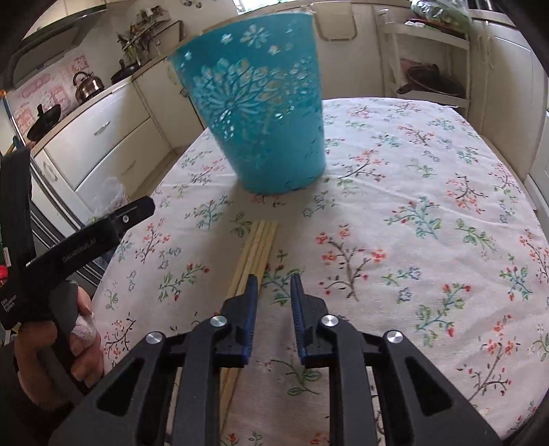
**What is the distance between the camera and the point at [316, 283], in mm? Return JSON.**
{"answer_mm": 137}

**In this photo, does the floral tablecloth near [412, 206] lie less than 300 millimetres from the point the shot was taken from? Return JSON.**
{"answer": true}

**distance camera the point at [194, 111]
I need it in mm. Return JSON.**
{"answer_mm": 1128}

**Measure how far the floral tablecloth near [412, 206] and the tall teal cut-out basket near [264, 113] are from each other. I need it in mm. Return JSON.**
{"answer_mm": 143}

**Compared with the point at [219, 181], is the point at [160, 331] closer to the camera? Return JSON.**
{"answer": true}

**I need to know which of the point at [122, 197] and the tall teal cut-out basket near [264, 113] is farther from the camera. Return JSON.**
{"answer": "point at [122, 197]"}

**please estimate depth for the point at [210, 143]
I need it in mm. Return JSON.**
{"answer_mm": 331}

**Please tell me the depth of the point at [317, 181] as seen from the camera. I need it in mm. Return JSON.**
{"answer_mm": 204}

